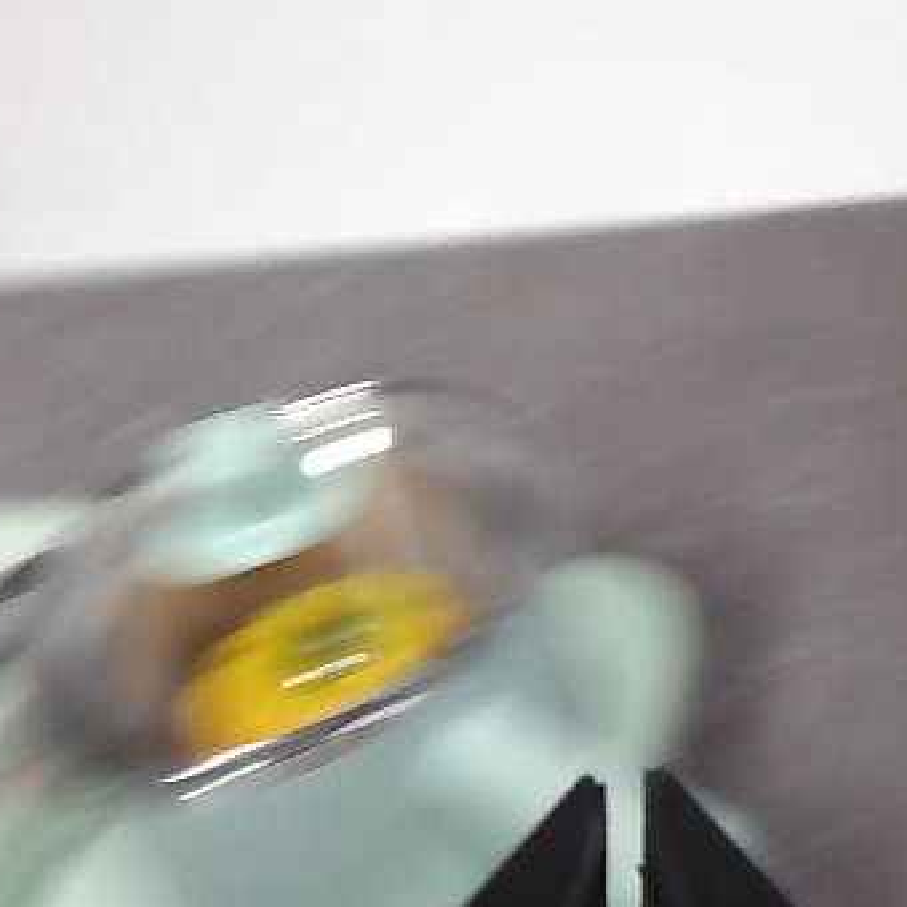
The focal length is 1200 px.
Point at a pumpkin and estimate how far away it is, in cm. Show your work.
Pixel: (310, 652)
Opposite edges: (180, 708), (453, 599)
Size in pixels = sqrt((453 - 180)^2 + (708 - 599)^2) = 294 px
Physical size: about 9.3 cm
Depth = focal length * physical size / size in pixels = 1200 * 9.3 / 294 = 38.0 cm
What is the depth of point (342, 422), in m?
0.39
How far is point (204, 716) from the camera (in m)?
0.38
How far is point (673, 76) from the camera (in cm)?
71.0
